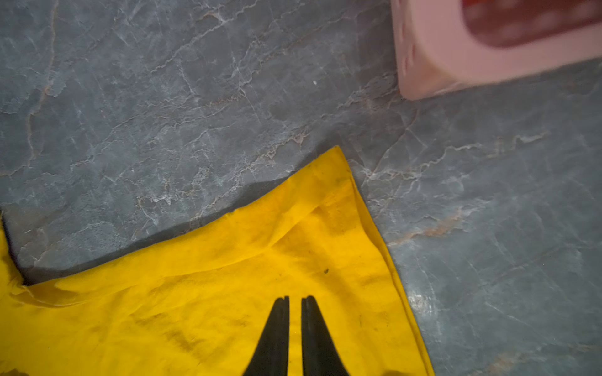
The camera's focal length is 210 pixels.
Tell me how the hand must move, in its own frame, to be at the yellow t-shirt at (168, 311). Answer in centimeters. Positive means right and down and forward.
(-12.3, 10.2, 6.8)
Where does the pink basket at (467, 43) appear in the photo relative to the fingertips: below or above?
above
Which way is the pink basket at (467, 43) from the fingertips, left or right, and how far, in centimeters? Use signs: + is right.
4.2
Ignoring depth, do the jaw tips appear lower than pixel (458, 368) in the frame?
nope
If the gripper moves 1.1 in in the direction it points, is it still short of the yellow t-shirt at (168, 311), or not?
yep
